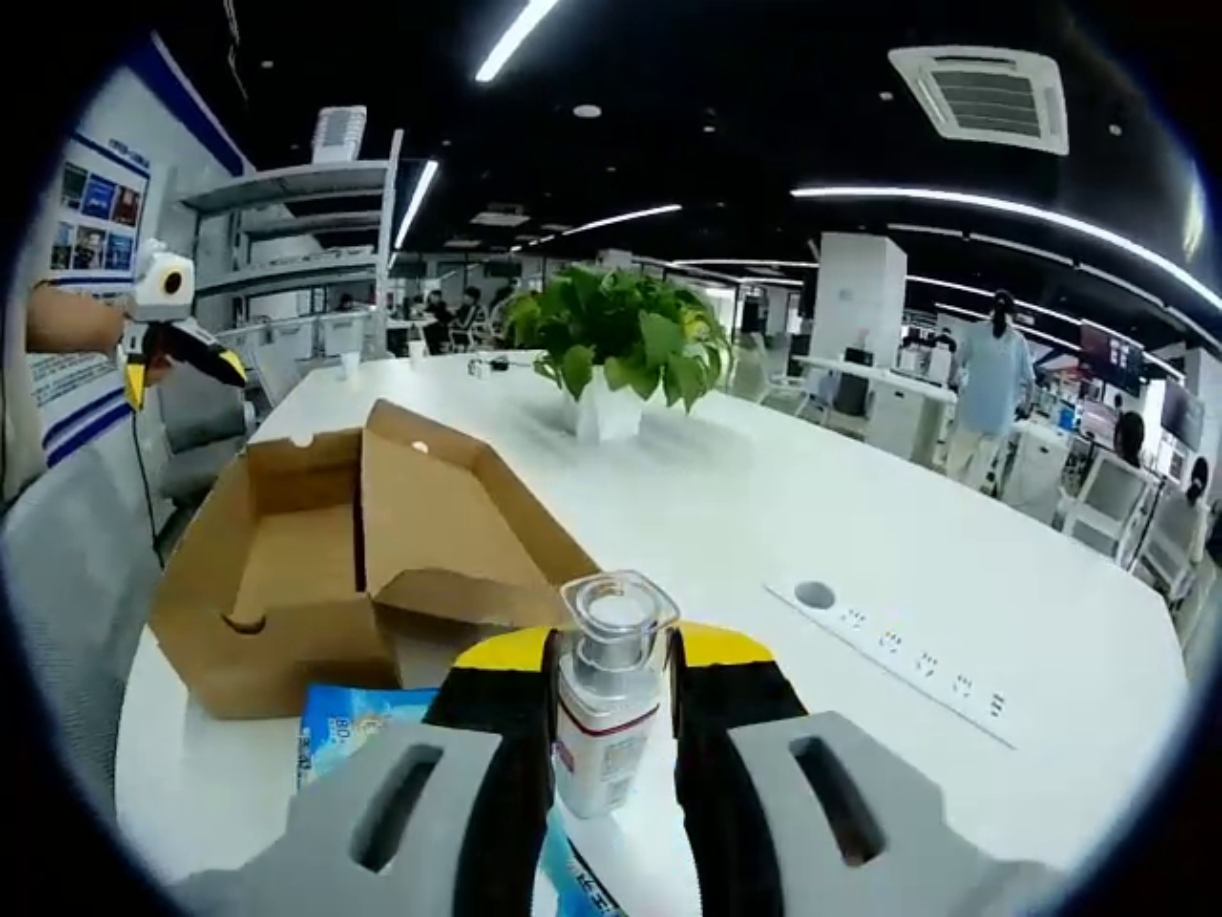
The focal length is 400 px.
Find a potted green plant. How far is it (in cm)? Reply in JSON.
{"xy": [621, 344], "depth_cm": 57.2}
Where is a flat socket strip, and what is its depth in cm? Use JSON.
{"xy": [898, 650], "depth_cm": 23.8}
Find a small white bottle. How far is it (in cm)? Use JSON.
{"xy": [608, 736], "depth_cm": 9.5}
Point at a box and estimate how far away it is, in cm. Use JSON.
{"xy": [325, 554], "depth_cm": 30.2}
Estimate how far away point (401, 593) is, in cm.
16.1
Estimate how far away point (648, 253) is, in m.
5.38
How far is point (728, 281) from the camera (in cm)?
531.3
